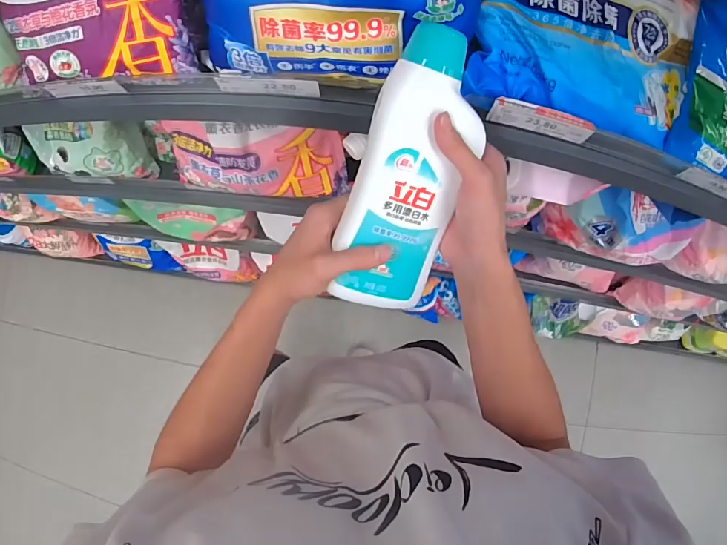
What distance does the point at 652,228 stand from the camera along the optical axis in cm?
62.5

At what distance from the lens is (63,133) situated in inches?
24.73

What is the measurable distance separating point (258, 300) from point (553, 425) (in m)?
0.32

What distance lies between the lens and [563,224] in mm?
682

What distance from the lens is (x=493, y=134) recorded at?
0.44 meters

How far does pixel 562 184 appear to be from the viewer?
1.644ft

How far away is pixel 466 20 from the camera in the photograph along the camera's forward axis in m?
0.34

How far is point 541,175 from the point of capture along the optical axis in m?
0.50

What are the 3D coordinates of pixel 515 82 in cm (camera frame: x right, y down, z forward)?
(15.6, -18.5, 40.4)

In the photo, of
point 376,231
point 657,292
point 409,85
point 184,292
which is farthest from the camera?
point 184,292

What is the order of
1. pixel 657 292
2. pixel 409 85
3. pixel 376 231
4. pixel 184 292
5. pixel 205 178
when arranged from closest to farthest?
pixel 409 85 < pixel 376 231 < pixel 205 178 < pixel 657 292 < pixel 184 292

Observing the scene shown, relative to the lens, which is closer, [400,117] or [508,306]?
[400,117]

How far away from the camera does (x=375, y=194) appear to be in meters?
0.36

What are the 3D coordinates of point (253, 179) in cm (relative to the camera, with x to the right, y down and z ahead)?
(-15.1, -13.1, 61.8)

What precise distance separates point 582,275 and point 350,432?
2.720 ft

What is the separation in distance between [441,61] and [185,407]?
388 millimetres

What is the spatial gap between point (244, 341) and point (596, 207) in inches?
20.70

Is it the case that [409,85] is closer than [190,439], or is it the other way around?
[409,85]

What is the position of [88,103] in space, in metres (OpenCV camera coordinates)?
(-0.318, -0.213, 0.448)

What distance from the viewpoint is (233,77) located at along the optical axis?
0.40 metres

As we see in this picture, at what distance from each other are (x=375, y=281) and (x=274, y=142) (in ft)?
0.92

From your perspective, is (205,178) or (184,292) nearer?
(205,178)

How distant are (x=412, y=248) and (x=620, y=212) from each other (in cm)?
39.4
